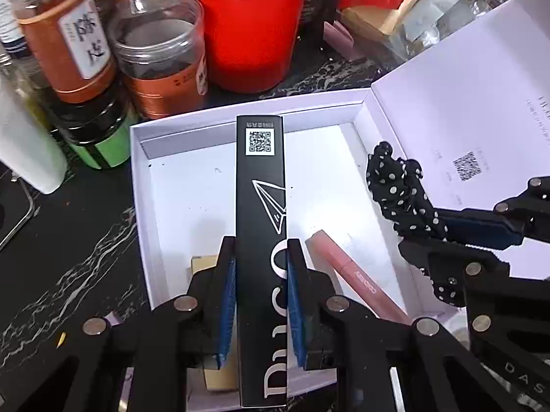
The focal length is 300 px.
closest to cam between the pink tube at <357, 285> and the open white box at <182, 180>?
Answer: pink tube
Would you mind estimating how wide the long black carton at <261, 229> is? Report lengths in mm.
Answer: 18
